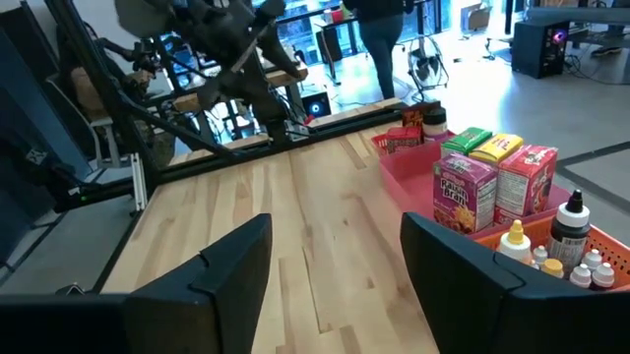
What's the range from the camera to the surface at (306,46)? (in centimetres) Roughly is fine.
430 centimetres

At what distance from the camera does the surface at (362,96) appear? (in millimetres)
3444 millimetres

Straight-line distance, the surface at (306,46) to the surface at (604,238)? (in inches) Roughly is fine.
171 inches

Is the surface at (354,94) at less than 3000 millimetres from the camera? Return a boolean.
false

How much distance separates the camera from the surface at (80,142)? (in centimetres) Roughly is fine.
336 centimetres

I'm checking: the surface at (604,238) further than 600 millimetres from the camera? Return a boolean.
false

